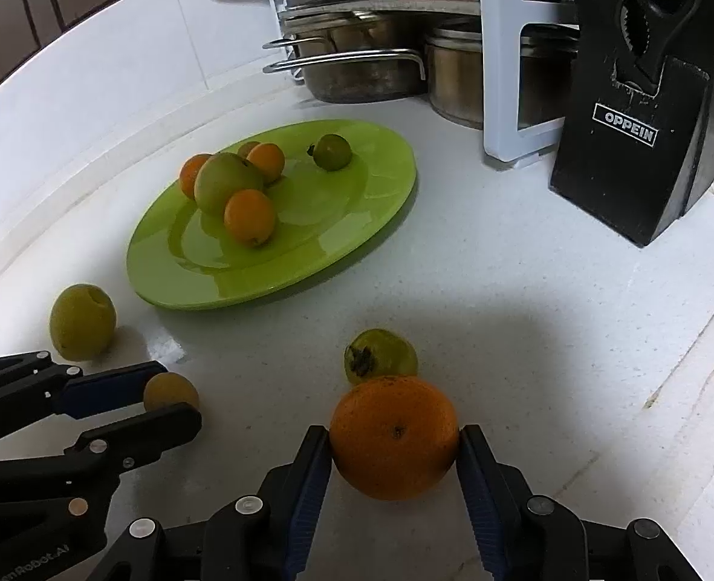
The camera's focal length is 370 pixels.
<question>Tell me how much more distant the spot at [464, 31] is than the spot at [330, 406]. (in millimetres) Digits only.</question>
<answer>86</answer>
<question>Tell me how much more distant the spot at [299, 315] is than the spot at [613, 522]. (in millimetres) Digits only.</question>
<answer>98</answer>
<question>Tell me how much more distant the spot at [451, 454] is than the spot at [266, 580]. (in millimetres) Digits only.</question>
<answer>45</answer>
<question>For this image, determine the depth of the spot at [212, 274]. (in millimetres) Digits only.</question>
<answer>213</answer>
<question>How far would I have to move to get from the spot at [330, 406] to the spot at [464, 31] in a straight line, in millimetres? Digits only.</question>
<answer>290</answer>
